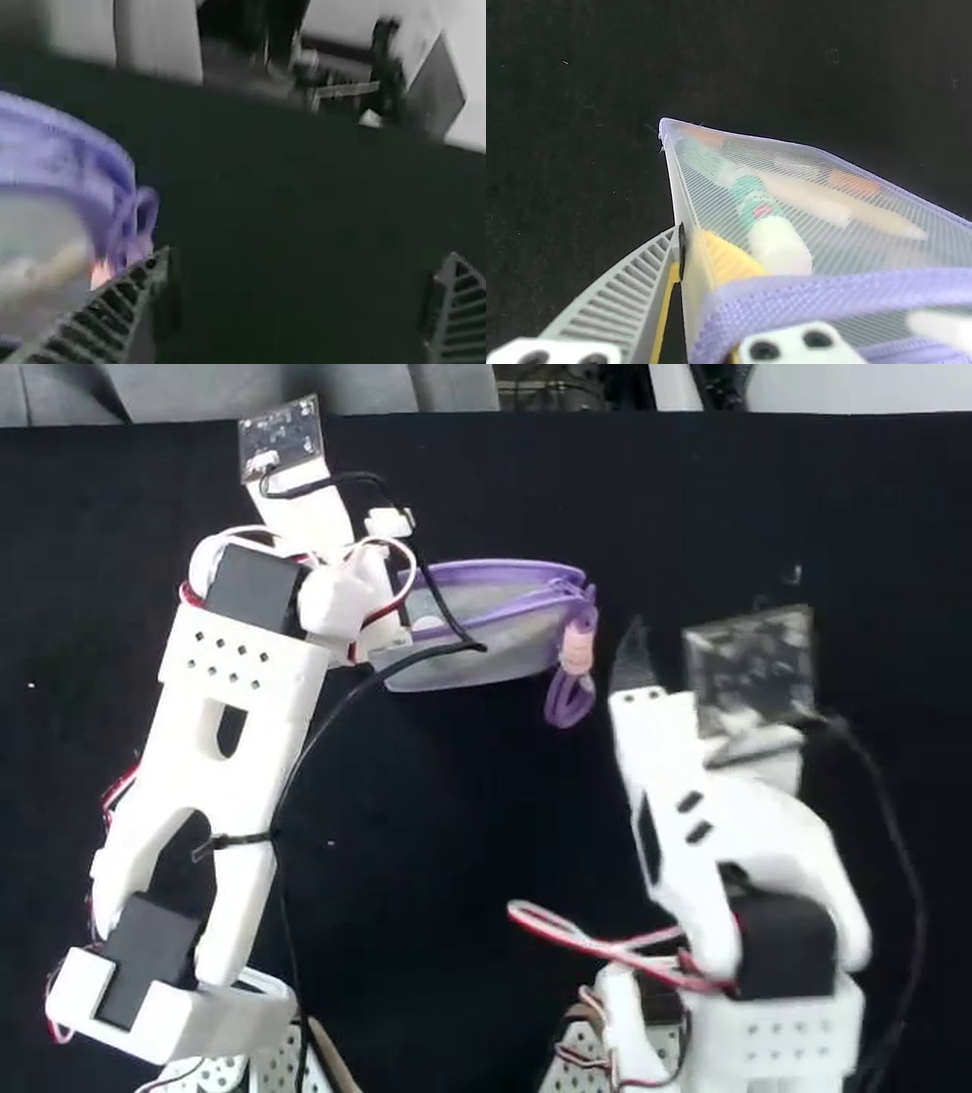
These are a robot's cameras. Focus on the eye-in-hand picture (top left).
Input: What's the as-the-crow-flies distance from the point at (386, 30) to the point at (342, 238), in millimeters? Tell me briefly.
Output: About 1503 mm apart.
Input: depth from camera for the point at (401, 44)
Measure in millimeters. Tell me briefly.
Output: 1665 mm, roughly.
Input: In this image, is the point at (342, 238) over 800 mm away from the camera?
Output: no
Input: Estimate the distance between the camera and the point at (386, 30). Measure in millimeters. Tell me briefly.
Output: Depth: 1777 mm.
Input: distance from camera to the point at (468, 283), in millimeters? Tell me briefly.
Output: Looks like 114 mm.
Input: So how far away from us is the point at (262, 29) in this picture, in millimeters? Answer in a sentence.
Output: I'd estimate 1875 mm.
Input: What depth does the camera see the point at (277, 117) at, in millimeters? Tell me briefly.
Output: About 483 mm from the camera.
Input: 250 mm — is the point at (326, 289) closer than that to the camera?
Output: no
